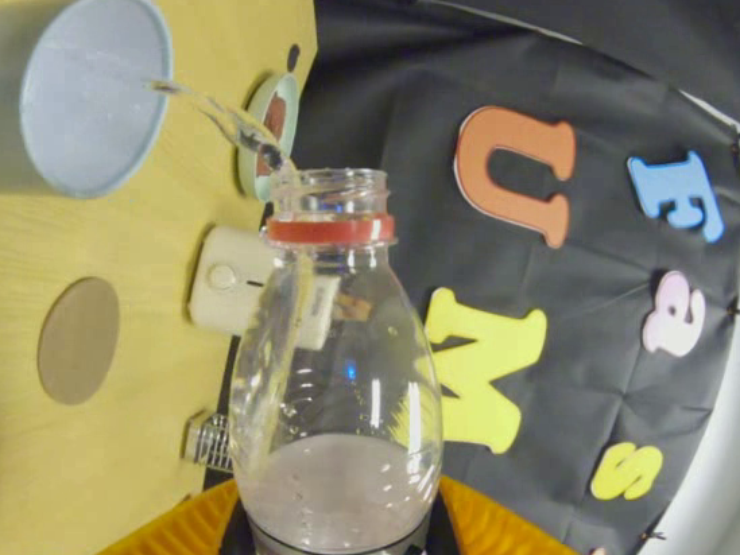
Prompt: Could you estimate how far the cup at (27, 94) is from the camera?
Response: about 3 inches

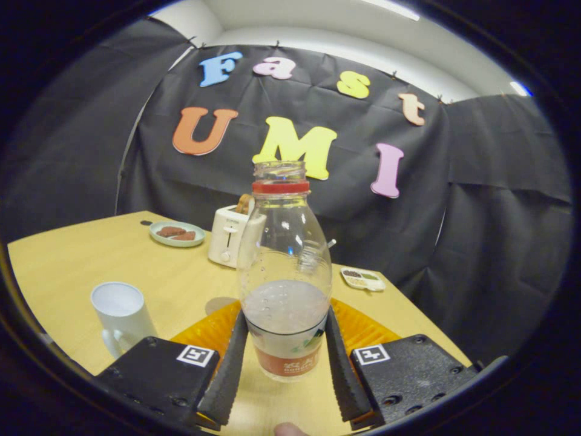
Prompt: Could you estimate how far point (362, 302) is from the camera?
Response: about 18 inches

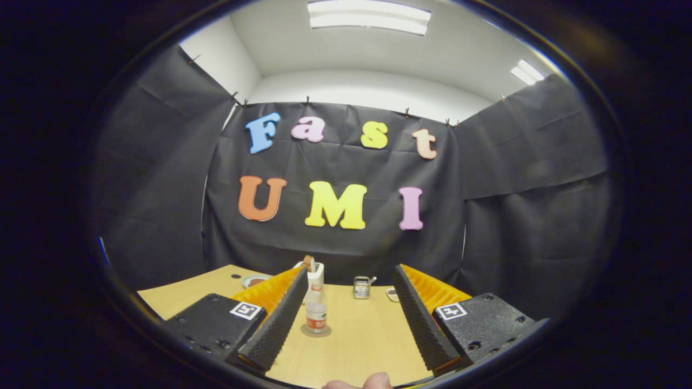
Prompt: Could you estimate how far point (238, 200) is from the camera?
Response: about 40 inches

